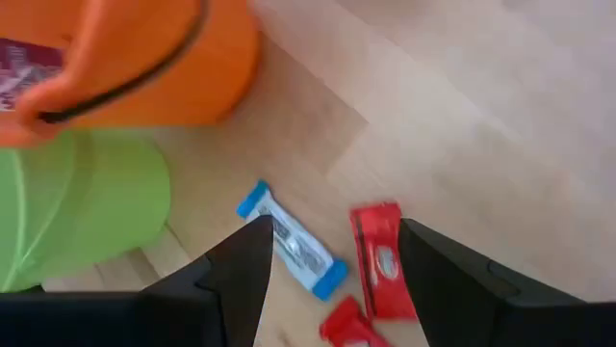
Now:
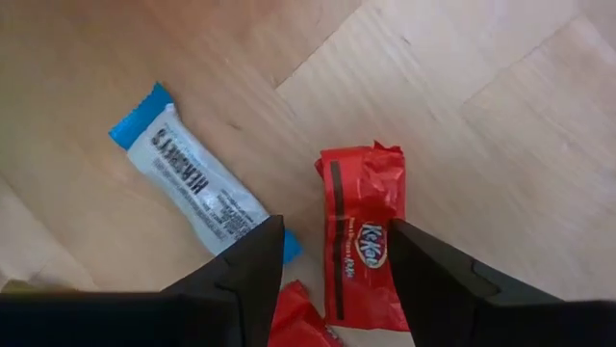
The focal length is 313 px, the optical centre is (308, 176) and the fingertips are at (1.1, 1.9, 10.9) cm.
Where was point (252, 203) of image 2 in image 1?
[316, 244]
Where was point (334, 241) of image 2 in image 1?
[365, 261]
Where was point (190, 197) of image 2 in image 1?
[282, 243]
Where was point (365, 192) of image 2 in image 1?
[378, 229]
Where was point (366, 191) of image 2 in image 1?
[378, 229]
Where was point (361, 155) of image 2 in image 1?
[373, 209]
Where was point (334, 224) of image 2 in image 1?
[363, 249]
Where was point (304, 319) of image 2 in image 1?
[357, 320]
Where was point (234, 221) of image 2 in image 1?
[307, 256]
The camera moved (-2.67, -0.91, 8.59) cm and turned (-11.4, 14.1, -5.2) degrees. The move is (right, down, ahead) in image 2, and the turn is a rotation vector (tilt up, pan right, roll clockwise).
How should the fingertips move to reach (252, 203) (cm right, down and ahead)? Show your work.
Same point in image 1: (316, 244)
Lens distortion: small
Without the rotation = (316, 244) rotated by (11.4, -14.1, 5.2) degrees = (235, 178)
Parallax in y = 178 - 203 = -25 px
Pixels from centre = 178 - 176 = 2 px
Depth = (focal length * move down - pixels from centre * move ahead) / parallax = (313 * (-0.91) - 2 * 8.59) / (-25) = (-284.83 - 17.18) / (-25) = -302.01 / (-25) = 12.1 cm
Right of the camera = (x - centre x) * depth / focal length = (252 - 308) * 12.1 / 313 = -2.2 cm
Down from the camera = (y - centre y) * depth / focal length = (203 - 176) * 12.1 / 313 = 1.0 cm
From the fingertips = (right, down, depth) - fingertips = (-2.2, 1.0, 12.1) - (1.1, 1.9, 10.9) = (-3.3, -0.9, 1.2) cm
Between the fingers? maybe
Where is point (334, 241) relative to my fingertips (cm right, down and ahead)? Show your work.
Same point in image 1: (365, 261)
Lens distortion: small
Without the rotation = (365, 261) rotated by (11.4, -14.1, 5.2) degrees = (282, 197)
Parallax in x = 282 - 334 = -52 px
Pixels from centre = 282 - 308 = -26 px
Depth = (focal length * move right - pixels from centre * move ahead) / parallax = (313 * (-2.67) - (-26) * 8.59) / (-52) = (-835.71 - (-223.34)) / (-52) = -612.37 / (-52) = 11.8 cm
Right of the camera = (x - centre x) * depth / focal length = (334 - 308) * 11.8 / 313 = 1.0 cm
Down from the camera = (y - centre y) * depth / focal length = (241 - 176) * 11.8 / 313 = 2.5 cm
From the fingertips = (right, down, depth) - fingertips = (1.0, 2.5, 11.8) - (1.1, 1.9, 10.9) = (-0.1, 0.6, 0.9) cm
Between the fingers? maybe
